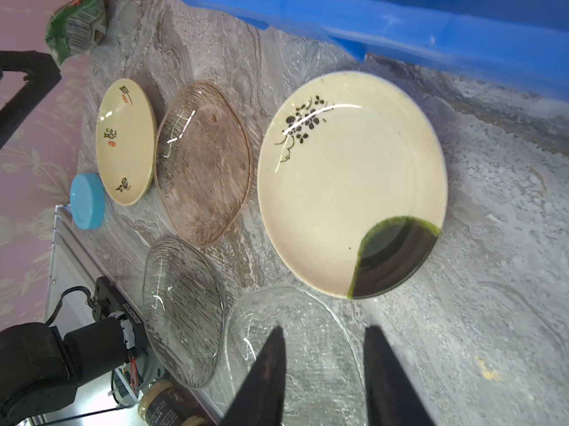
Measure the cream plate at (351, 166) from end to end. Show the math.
True size: about 14.7 cm
Opposite edges: (352, 71), (352, 297)
Apparent size = 297 - 71 = 226 px
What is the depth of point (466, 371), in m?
0.185
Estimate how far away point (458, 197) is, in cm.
18.4
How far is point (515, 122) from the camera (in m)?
0.167
